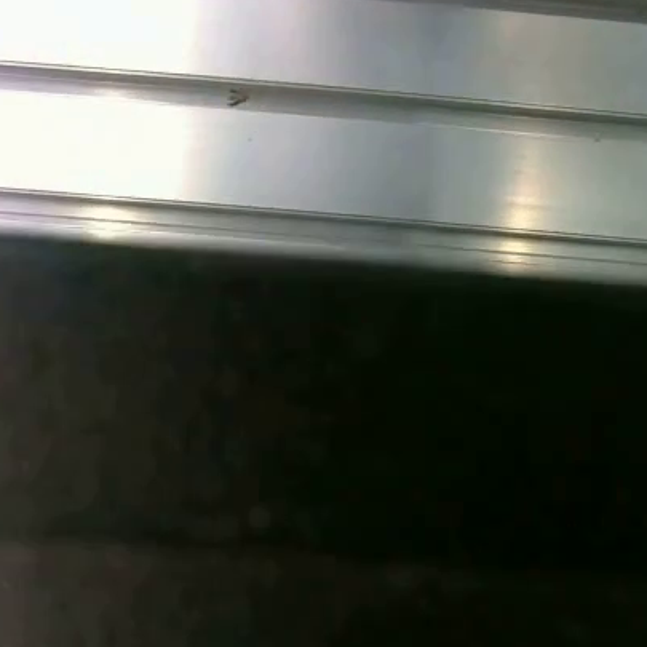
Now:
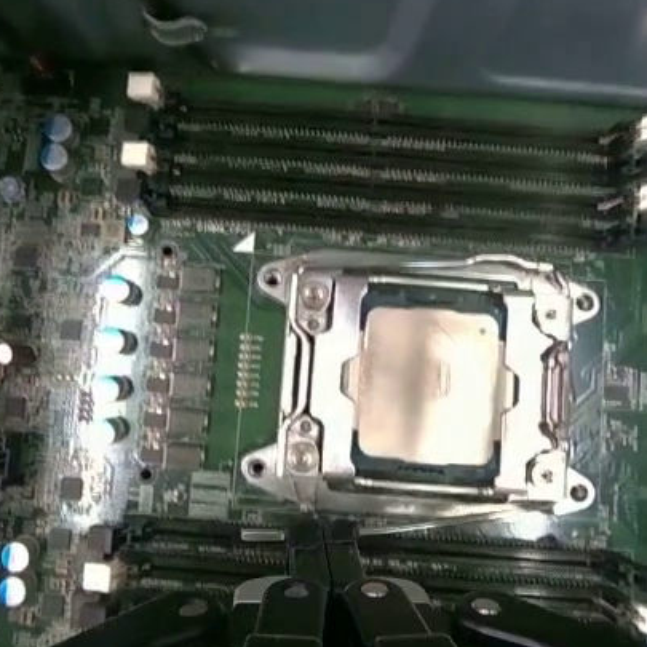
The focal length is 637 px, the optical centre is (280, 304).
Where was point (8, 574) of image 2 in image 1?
out of view
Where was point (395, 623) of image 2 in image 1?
on the gripper
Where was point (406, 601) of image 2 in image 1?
on the gripper
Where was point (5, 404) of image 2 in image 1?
out of view
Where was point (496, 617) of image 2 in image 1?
on the gripper
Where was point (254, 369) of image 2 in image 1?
out of view
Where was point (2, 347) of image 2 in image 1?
out of view
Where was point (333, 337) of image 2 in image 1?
out of view
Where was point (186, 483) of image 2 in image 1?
out of view
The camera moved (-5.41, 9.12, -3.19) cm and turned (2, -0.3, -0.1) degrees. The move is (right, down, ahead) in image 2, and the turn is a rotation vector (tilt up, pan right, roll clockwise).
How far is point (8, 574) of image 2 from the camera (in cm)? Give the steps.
Same point in image 1: out of view, so can't triangulate
Depth by eye ≈ 17.6 cm
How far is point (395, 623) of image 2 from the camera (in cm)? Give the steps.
Same point in image 1: it moves with the camera, so can't triangulate
Depth by eye ≈ 10.0 cm
